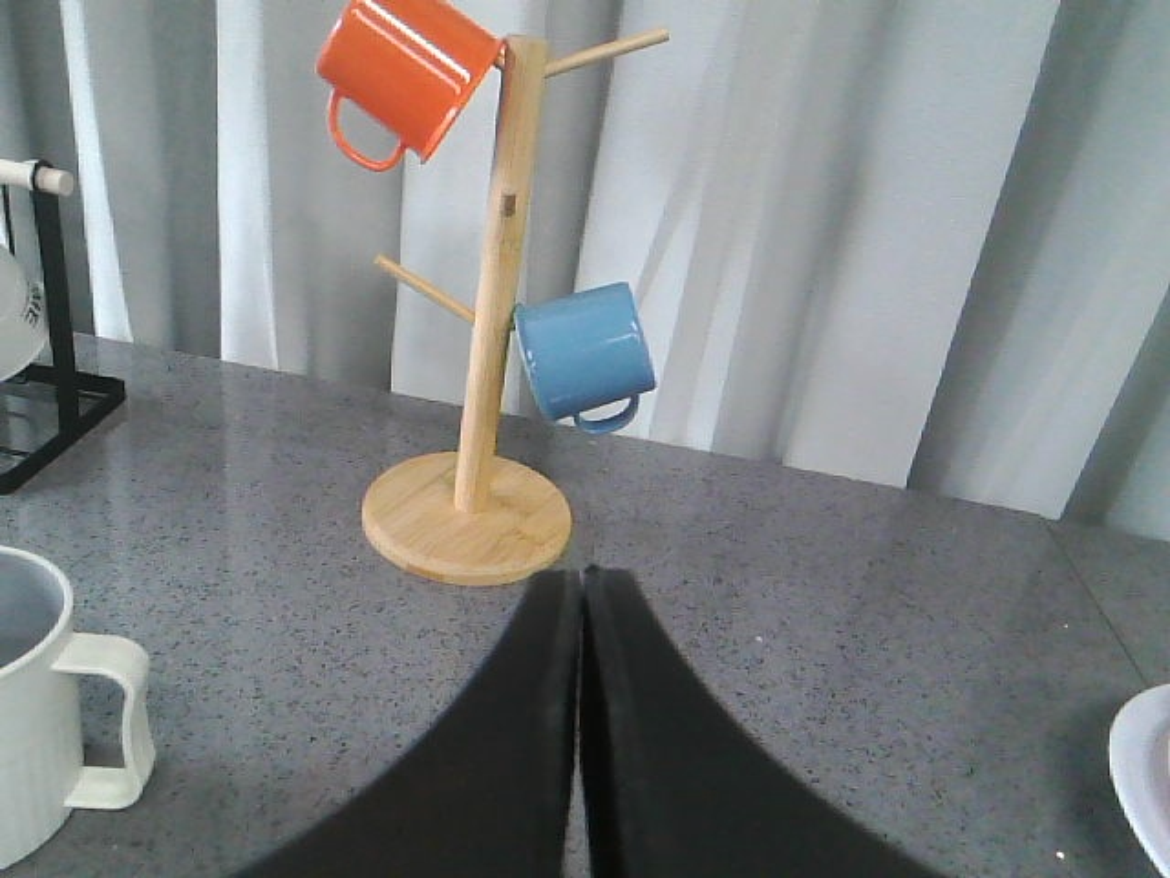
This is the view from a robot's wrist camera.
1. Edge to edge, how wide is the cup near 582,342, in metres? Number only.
0.067
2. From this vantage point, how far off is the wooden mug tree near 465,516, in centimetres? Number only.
55.5
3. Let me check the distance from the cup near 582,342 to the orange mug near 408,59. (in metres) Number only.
0.165
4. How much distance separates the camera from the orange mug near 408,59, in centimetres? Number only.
43.0
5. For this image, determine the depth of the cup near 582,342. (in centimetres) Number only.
49.0
